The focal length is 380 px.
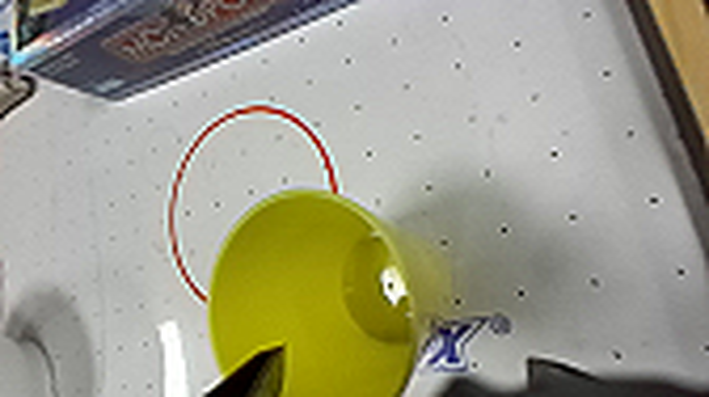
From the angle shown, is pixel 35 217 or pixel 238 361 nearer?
pixel 238 361

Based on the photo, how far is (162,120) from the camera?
10.42 inches

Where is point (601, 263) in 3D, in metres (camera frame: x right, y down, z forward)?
(0.091, 0.024, 0.139)

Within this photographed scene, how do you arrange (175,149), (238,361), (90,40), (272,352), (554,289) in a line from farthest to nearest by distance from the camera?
(175,149)
(90,40)
(554,289)
(238,361)
(272,352)

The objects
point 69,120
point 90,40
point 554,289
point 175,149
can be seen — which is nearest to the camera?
point 554,289

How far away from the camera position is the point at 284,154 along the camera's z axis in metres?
0.214

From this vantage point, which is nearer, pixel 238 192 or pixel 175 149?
pixel 238 192

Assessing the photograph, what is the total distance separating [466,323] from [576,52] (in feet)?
0.386

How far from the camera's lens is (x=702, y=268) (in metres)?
0.126

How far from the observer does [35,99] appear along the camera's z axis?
0.347 m

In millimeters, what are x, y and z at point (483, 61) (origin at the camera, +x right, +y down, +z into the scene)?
(57, -60, 168)

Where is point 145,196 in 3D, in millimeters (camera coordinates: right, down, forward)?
(-145, -1, 267)

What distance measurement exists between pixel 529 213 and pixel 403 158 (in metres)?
0.060

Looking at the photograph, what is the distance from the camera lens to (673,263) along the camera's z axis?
0.426ft

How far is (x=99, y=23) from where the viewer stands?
0.202 meters

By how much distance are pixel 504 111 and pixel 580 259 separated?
0.216 feet

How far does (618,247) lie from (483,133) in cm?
6.6

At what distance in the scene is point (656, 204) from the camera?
13.3 centimetres

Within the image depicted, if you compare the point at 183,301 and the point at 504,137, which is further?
the point at 183,301

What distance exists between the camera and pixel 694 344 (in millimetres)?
125

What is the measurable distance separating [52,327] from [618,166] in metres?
0.393

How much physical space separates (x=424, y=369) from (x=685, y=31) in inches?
6.15

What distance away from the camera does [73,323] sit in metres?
0.293
